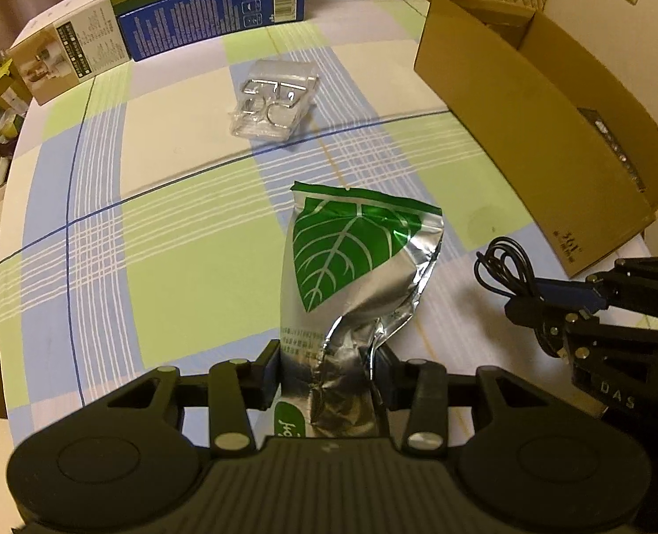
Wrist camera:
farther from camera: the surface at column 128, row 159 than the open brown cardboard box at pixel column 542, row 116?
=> yes
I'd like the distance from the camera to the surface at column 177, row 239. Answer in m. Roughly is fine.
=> roughly 0.27 metres
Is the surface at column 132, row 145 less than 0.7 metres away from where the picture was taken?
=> yes
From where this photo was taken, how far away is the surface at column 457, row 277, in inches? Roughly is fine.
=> roughly 11 inches
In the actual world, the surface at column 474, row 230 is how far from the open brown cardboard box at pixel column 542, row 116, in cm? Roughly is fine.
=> roughly 13 centimetres
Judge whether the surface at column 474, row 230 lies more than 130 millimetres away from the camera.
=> yes
